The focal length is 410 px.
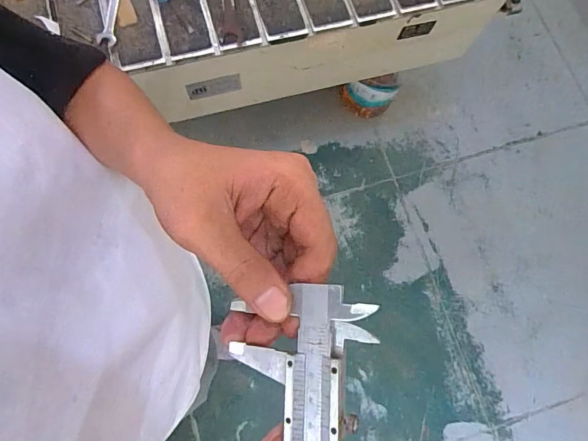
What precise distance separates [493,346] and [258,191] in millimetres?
1527

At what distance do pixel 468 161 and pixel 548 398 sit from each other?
2.839ft

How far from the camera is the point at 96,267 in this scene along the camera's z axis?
0.334 meters

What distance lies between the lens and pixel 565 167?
165.1 centimetres

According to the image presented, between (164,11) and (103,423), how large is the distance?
0.774 meters

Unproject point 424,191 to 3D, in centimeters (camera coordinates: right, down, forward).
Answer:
(50.3, -11.9, 157.5)

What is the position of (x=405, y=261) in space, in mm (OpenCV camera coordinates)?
(407, 145, 1516)

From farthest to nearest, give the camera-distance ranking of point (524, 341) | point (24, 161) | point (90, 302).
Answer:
point (524, 341), point (90, 302), point (24, 161)

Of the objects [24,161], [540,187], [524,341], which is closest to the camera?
[24,161]

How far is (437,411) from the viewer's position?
143.8 centimetres

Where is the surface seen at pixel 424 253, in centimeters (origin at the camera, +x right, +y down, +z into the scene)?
(48.1, 11.5, 151.9)

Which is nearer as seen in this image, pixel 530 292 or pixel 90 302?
pixel 90 302

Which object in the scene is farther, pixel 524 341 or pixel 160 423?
pixel 524 341

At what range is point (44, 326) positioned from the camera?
27.1 centimetres

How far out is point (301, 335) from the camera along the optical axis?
0.620 ft

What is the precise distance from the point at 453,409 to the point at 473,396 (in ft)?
0.273

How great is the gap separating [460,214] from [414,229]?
0.190 metres

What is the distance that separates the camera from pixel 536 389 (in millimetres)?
1458

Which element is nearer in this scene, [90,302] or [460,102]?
[90,302]

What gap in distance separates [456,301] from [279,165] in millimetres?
1460

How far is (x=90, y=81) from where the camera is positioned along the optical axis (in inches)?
12.51

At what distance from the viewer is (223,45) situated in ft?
2.641

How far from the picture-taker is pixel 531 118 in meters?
1.673
